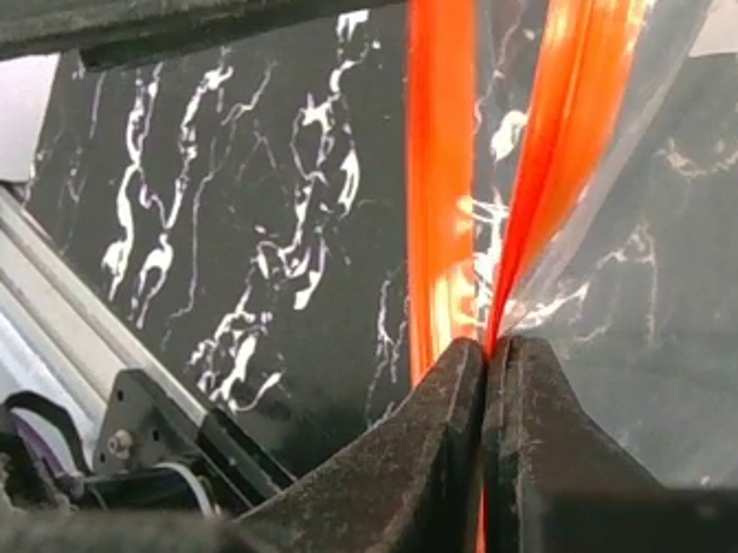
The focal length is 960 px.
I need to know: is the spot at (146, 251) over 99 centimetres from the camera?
no

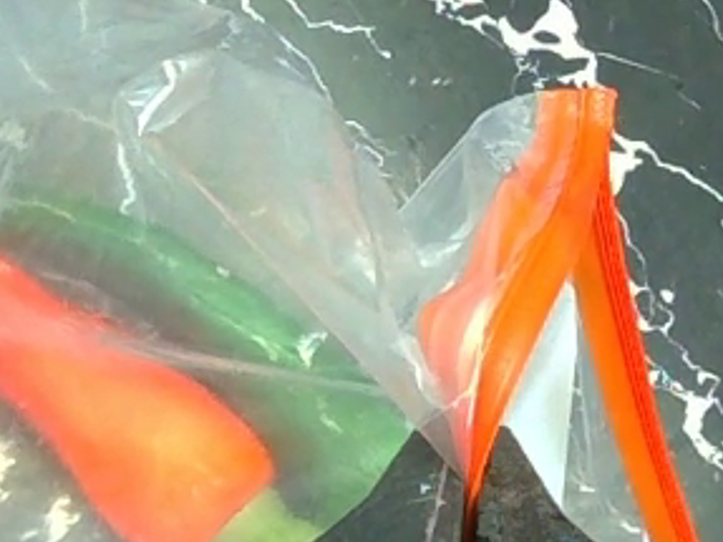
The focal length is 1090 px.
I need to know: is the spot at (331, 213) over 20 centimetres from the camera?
yes

